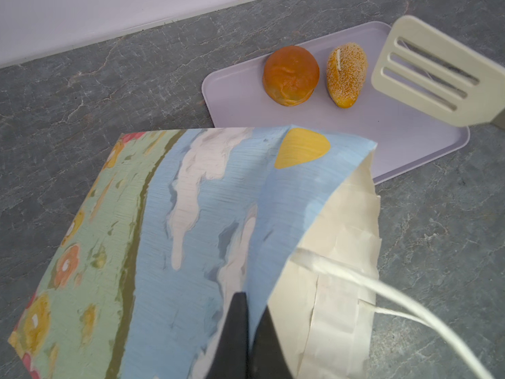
Estimate the seeded roll located at (345, 75)'s real width, not how big it looks in the image. Use mm.
60 mm

I need the actual distance from the round bun located at (289, 75) to the lilac tray located at (408, 141), not the on-screen one. Use mm.
215 mm

